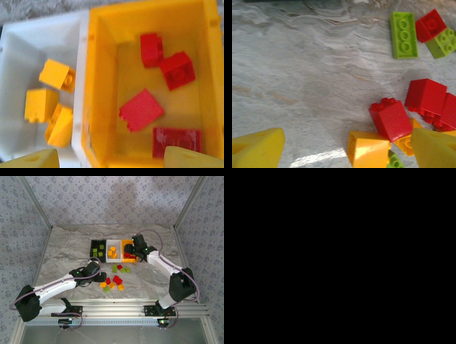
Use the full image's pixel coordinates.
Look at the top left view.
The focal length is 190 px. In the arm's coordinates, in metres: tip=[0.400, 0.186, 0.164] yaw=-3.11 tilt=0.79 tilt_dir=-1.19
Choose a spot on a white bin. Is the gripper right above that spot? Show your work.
White bin: at (15, 40)
Where the gripper would land: (151, 147)
Offset right in the picture: about -0.154 m
Offset up in the picture: about 0.135 m
Picture right, in the arm's axes = (cos(yaw), sin(yaw)) = (cos(-3.11), sin(-3.11)) = (-1.000, -0.032)
Picture up, in the arm's axes = (-sin(yaw), cos(yaw)) = (0.032, -1.000)
Move = offset right * picture right + offset up * picture up = -0.154 * (-1.000, -0.032) + 0.135 * (0.032, -1.000) = (0.158, -0.130) m
New position = tip + move = (0.400, 0.186) + (0.158, -0.130) = (0.558, 0.056) m
Distance to move = sqrt(0.158^2 + (-0.130)^2) = 0.205 m
Lined up (within 0.02 m)? 0.205 >= 0.02, so no
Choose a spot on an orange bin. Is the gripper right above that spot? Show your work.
Orange bin: at (147, 1)
Where the gripper would land: (151, 147)
Offset right in the picture: about 0.017 m, after correcting for the viewing angle (in raw pixels, the point is left of the landing spot)
Offset up in the picture: about 0.137 m
Picture right, in the arm's axes = (cos(yaw), sin(yaw)) = (cos(-3.11), sin(-3.11)) = (-1.000, -0.032)
Picture up, in the arm's axes = (-sin(yaw), cos(yaw)) = (0.032, -1.000)
Move = offset right * picture right + offset up * picture up = 0.017 * (-1.000, -0.032) + 0.137 * (0.032, -1.000) = (-0.013, -0.138) m
New position = tip + move = (0.400, 0.186) + (-0.013, -0.138) = (0.387, 0.048) m
Distance to move = sqrt((-0.013)^2 + (-0.138)^2) = 0.139 m
Lined up (within 0.02 m)? 0.139 >= 0.02, so no
